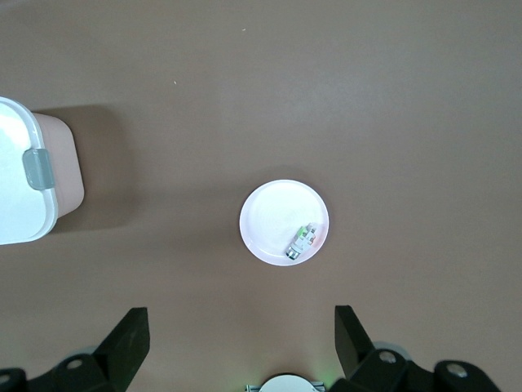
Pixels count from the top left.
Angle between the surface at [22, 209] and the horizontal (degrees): 1°
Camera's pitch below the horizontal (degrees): 79°
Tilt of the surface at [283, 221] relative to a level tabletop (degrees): 0°
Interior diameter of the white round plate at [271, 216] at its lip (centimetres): 17 centimeters
